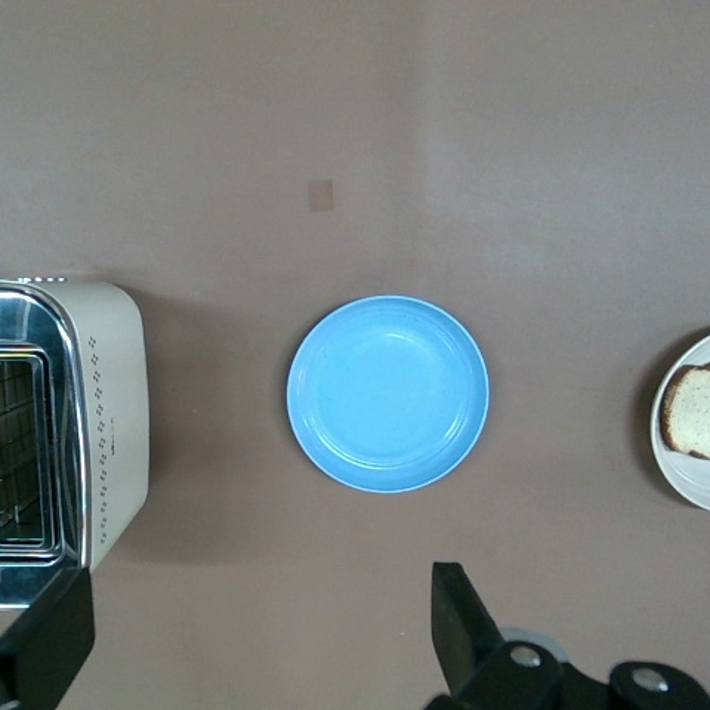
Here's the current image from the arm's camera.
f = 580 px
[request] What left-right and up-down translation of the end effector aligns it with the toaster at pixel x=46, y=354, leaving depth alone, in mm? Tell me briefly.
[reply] Approximately 169 millimetres to the left and 46 millimetres up.
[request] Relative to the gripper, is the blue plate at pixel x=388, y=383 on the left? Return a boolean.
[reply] False
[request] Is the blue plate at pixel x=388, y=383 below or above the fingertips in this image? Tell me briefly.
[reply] The blue plate at pixel x=388, y=383 appears above the fingertips in the image.
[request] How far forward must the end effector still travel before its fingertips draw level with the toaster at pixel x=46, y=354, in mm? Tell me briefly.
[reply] 240 millimetres more.
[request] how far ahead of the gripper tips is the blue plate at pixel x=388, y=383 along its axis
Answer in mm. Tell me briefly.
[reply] Approximately 416 millimetres.
